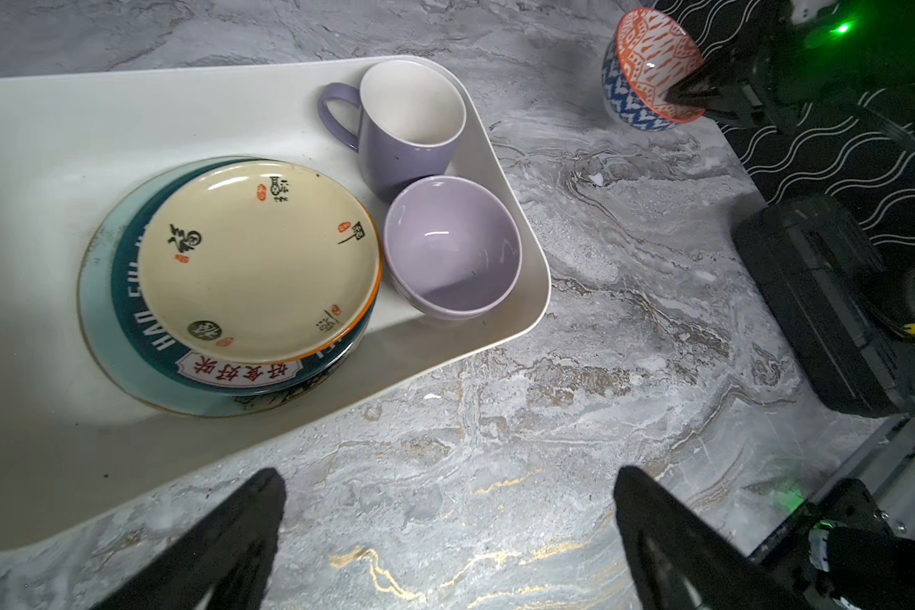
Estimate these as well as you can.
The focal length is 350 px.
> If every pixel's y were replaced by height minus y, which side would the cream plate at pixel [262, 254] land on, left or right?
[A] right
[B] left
[B] left
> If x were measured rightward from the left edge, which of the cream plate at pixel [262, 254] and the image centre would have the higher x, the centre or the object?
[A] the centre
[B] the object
[A] the centre
